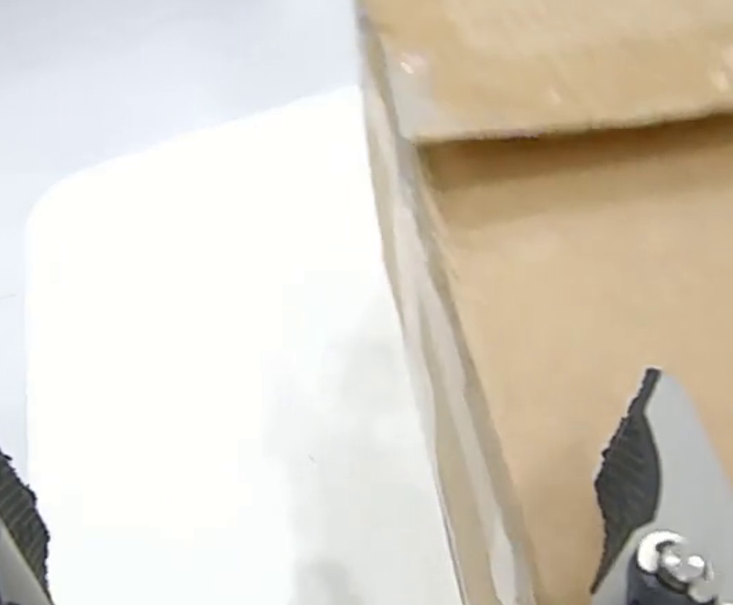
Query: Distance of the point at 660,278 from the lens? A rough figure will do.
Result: Depth: 18 cm.
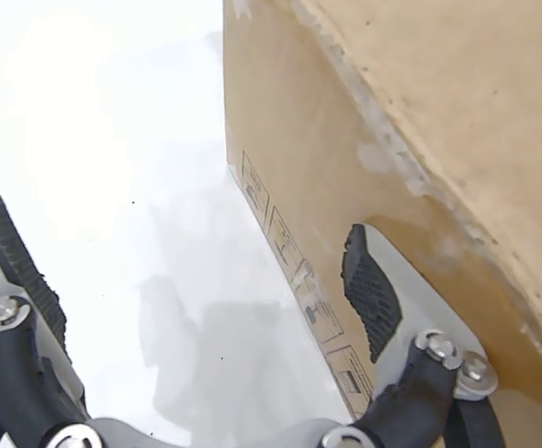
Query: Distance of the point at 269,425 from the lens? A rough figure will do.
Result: Depth: 21 cm.
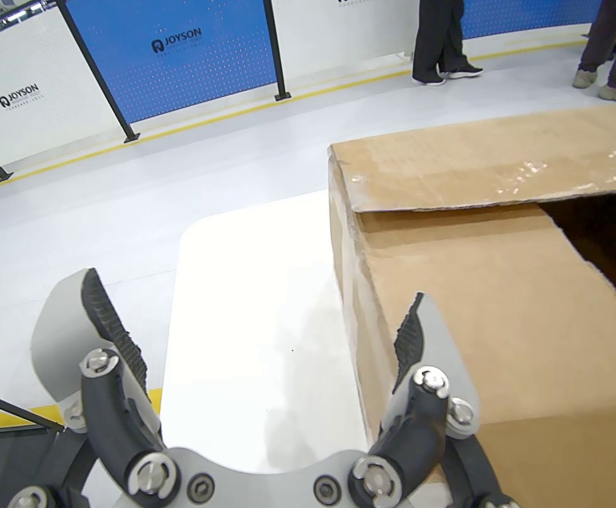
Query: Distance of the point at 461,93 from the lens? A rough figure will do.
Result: Depth: 235 cm.
